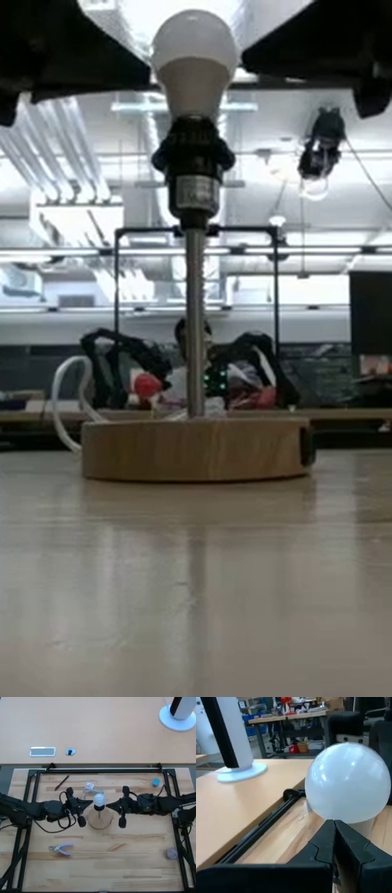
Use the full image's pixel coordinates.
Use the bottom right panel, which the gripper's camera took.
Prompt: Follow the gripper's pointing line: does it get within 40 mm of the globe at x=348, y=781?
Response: yes

